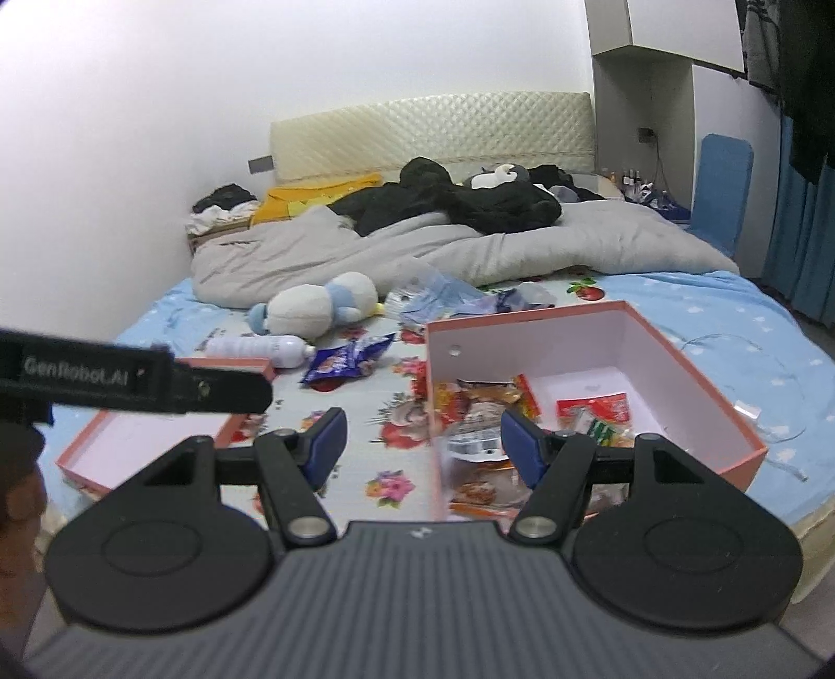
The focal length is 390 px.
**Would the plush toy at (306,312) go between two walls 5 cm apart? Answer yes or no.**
no

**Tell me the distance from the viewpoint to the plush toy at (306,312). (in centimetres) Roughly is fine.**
69 cm

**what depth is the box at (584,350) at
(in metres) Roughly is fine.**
0.56 m

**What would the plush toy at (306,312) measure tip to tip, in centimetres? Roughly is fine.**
26 cm

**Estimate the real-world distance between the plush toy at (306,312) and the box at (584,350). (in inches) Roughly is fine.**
19 in

